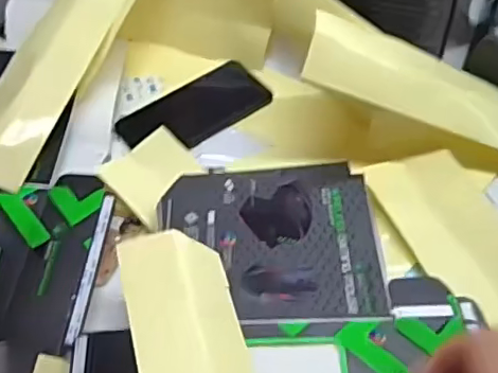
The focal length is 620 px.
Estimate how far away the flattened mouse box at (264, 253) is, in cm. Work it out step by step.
Opposite edges: (157, 228), (374, 228)
True span ≈ 18.6 cm
Span in pixels = 374 - 157 = 217 px
Depth = focal length * true span / span in pixels = 620 * 18.6 / 217 = 53.1 cm
